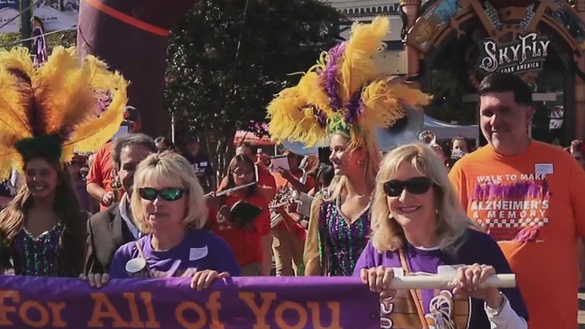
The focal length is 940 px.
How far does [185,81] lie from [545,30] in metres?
10.9

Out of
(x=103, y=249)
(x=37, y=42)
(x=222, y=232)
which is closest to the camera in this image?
(x=103, y=249)

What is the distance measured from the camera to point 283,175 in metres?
7.87

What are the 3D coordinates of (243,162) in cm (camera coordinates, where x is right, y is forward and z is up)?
(-41, 795, 2)

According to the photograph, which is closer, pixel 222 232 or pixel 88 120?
pixel 88 120

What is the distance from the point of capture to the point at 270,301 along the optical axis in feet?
10.1

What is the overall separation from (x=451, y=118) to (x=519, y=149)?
25361 millimetres

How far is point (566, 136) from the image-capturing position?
2885 cm

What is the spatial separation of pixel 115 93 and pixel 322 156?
243 inches

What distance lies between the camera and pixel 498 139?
12.6 feet

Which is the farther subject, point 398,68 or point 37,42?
point 398,68

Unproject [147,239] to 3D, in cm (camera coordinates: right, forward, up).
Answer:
(-55, 356, -28)

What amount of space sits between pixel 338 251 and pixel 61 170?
1298 mm

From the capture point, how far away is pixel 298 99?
16.7 ft

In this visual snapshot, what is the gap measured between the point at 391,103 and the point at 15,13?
15.5 meters

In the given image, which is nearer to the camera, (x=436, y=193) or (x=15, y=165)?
(x=436, y=193)

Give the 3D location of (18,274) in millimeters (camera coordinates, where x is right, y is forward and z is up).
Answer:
(-1165, 3987, -470)

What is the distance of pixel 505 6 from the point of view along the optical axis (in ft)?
85.9

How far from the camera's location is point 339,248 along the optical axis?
13.8 feet

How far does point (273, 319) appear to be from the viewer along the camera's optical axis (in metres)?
3.08

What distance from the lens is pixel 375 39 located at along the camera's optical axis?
4873 mm

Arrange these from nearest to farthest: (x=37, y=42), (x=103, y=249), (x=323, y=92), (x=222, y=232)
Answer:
(x=103, y=249) → (x=323, y=92) → (x=222, y=232) → (x=37, y=42)

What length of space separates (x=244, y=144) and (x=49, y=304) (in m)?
5.14
